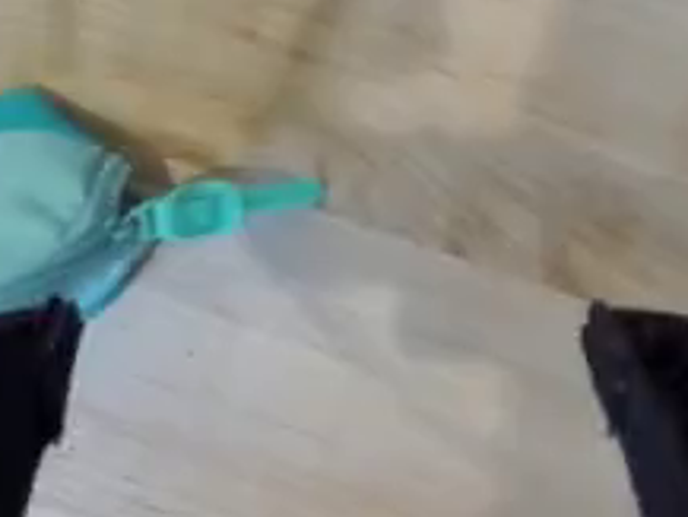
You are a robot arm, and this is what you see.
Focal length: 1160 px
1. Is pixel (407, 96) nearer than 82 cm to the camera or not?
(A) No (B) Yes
(B)
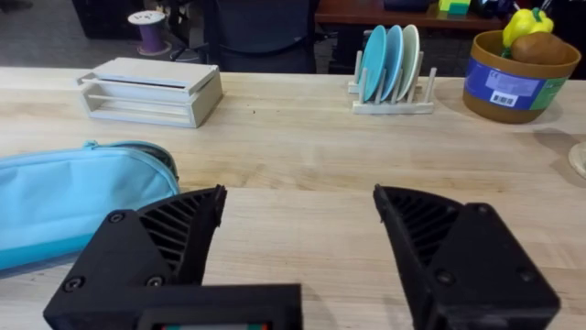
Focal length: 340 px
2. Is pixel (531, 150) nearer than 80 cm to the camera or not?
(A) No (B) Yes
(B)
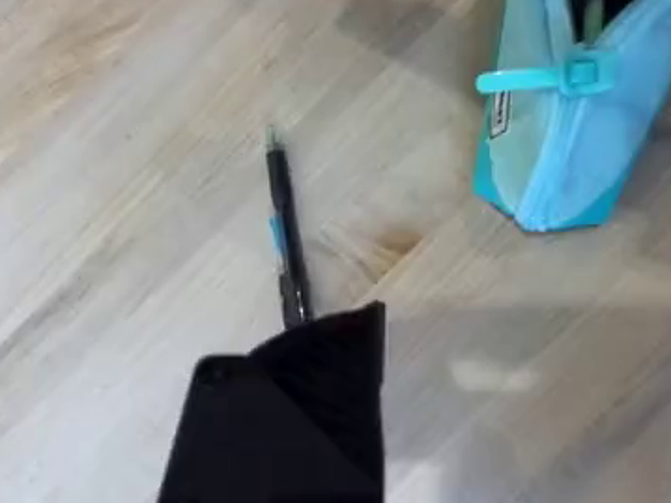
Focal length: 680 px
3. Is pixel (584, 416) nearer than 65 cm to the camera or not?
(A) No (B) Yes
(B)
